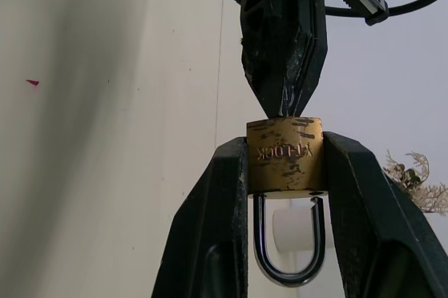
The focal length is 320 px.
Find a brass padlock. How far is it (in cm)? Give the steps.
Pixel: (284, 153)
Endpoints: (284, 118), (287, 191)
Size in the image = sqrt((287 - 284)^2 + (191 - 118)^2) = 73 px
Actual size ≈ 2.2 cm
Depth = focal length * actual size / size in the image = 320 * 2.2 / 73 = 9.6 cm
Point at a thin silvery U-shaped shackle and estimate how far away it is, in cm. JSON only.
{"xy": [293, 279], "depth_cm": 9.2}
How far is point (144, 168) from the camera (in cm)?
24.3
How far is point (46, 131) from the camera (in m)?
0.17
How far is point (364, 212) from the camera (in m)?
0.06
